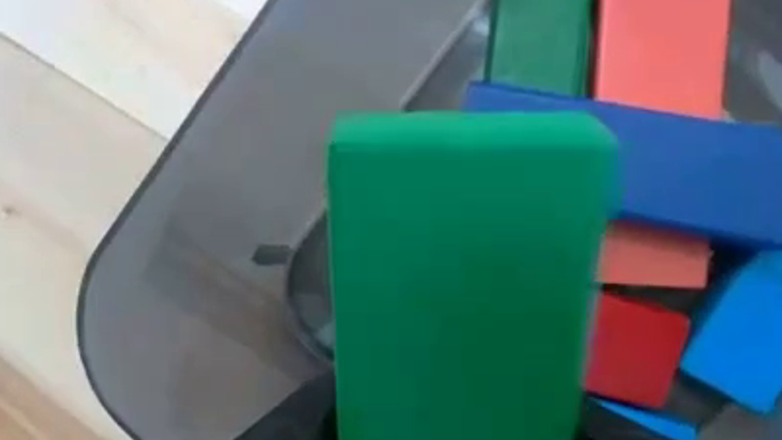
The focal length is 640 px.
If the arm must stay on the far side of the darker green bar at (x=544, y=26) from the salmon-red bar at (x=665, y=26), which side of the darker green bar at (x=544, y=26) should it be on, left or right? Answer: left
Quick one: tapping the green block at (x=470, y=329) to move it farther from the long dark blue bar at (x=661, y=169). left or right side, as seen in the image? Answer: right
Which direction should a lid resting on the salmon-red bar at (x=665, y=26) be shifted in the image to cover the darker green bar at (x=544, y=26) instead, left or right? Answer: left
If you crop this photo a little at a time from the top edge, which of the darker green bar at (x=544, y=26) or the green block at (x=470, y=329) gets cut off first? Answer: the darker green bar
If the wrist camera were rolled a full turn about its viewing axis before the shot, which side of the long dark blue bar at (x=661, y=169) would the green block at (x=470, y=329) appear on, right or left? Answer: left
